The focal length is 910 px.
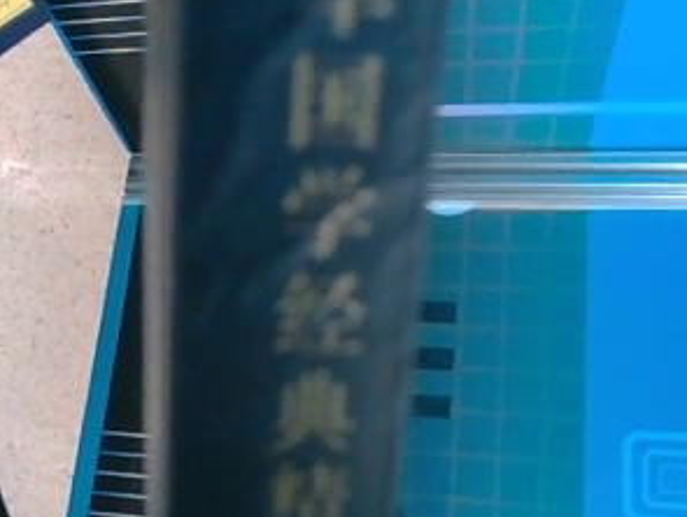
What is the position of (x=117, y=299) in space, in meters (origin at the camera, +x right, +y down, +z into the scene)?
(-0.208, 0.037, 0.818)

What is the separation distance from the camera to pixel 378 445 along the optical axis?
44mm

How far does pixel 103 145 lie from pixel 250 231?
30.25 inches

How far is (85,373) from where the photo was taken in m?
0.74

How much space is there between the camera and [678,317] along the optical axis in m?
0.79

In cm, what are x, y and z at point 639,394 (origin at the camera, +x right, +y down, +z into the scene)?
(23.7, 11.2, 76.4)

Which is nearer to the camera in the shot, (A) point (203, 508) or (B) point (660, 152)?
(A) point (203, 508)

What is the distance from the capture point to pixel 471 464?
75.2 cm

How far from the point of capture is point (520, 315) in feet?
2.64

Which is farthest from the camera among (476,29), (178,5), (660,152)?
(660,152)

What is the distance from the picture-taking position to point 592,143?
32.26 inches

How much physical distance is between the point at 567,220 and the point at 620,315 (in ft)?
0.32

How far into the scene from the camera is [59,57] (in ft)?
2.25

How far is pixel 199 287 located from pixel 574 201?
0.82 meters

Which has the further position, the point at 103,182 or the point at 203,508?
the point at 103,182

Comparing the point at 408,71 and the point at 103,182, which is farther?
the point at 103,182

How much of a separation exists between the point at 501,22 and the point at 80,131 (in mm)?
330

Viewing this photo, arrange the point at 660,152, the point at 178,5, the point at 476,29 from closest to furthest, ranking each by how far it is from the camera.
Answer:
the point at 178,5, the point at 476,29, the point at 660,152

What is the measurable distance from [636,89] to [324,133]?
0.76 m

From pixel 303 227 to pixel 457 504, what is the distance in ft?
2.41

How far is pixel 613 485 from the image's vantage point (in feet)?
2.41

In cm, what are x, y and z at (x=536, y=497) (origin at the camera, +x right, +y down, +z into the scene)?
(15.4, 19.2, 73.6)

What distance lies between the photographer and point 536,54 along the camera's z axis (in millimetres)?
721
